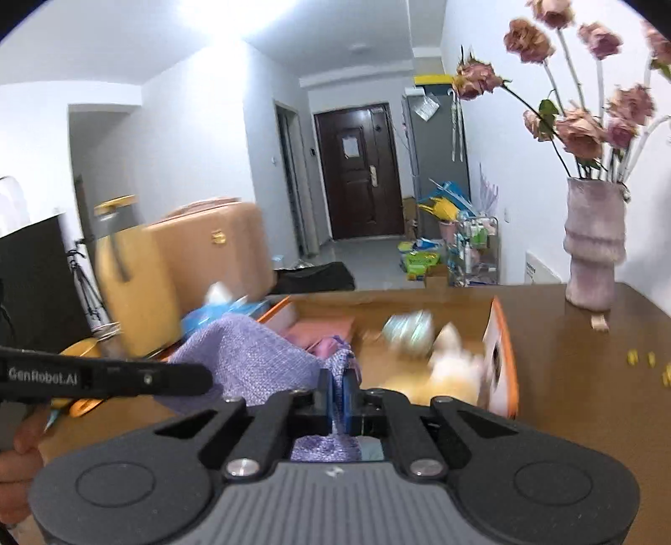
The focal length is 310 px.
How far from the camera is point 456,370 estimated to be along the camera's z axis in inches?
12.00

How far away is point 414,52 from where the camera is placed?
268.8 cm

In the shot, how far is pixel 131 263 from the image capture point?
479 millimetres

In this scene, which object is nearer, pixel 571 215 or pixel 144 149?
pixel 571 215

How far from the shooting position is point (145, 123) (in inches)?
103.62

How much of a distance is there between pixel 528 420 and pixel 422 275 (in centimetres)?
258.8

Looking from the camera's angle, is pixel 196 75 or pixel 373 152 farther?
pixel 373 152

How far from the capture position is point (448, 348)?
0.41m

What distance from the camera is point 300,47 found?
2.73 m

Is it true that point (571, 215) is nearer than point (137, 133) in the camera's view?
Yes

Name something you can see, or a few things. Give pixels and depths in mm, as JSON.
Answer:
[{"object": "yellow jug", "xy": [129, 284], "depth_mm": 485}, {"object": "peach suitcase", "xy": [217, 251], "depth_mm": 588}, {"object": "pouch", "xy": [251, 360], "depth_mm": 179}]

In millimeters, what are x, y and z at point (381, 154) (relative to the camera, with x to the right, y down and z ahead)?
(681, -2267, 4347)

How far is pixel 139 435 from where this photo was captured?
59 mm

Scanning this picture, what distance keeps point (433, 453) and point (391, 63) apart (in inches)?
192.78

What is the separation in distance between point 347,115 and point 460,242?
3253mm

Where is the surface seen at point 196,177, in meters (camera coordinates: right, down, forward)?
(-1.425, -1.274, 2.764)

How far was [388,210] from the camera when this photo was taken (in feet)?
15.30

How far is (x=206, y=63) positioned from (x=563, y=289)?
3463mm
